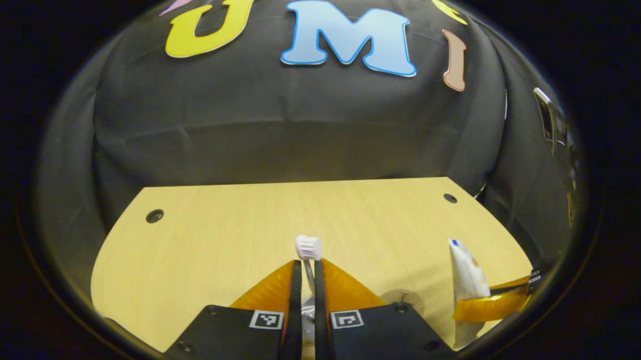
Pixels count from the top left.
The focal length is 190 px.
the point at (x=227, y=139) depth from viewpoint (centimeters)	44.3
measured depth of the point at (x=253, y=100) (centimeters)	40.7
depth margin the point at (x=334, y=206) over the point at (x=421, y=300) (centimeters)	23.5
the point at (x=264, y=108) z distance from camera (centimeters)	42.4
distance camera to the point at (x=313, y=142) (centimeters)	49.5
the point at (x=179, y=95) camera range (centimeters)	33.9
